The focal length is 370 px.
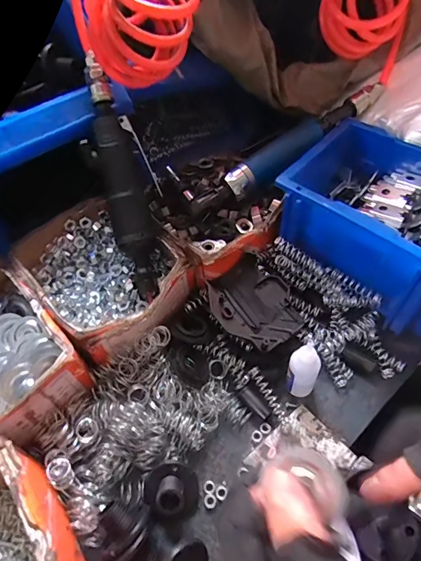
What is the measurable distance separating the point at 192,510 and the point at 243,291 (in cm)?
20.1

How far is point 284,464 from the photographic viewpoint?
0.559 ft

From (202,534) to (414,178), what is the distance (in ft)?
1.292

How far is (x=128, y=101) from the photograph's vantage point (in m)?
0.403

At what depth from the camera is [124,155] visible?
14.90 inches

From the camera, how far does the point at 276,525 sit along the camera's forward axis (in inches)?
6.07

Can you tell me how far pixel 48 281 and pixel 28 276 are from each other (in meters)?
0.042

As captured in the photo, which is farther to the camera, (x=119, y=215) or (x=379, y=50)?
(x=379, y=50)

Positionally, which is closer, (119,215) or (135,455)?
(135,455)

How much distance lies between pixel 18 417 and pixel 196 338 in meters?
0.161

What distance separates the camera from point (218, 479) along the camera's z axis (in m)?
0.314

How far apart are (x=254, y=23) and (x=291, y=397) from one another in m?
0.432

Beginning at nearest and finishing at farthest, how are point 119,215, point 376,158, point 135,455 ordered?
point 135,455, point 119,215, point 376,158

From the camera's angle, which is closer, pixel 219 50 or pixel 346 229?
pixel 346 229

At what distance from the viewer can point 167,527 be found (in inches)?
11.73

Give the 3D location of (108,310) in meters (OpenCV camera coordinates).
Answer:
(-0.107, 0.032, 0.392)

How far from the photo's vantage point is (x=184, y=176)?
48.3 centimetres

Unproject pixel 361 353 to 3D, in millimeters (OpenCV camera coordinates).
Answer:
(148, 71, 365)

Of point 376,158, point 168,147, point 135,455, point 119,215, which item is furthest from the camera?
point 168,147

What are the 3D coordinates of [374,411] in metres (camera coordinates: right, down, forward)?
(0.150, 0.119, 0.340)

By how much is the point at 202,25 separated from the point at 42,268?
32.8 centimetres

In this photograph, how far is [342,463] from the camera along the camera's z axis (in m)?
0.310

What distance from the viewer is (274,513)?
0.158 meters
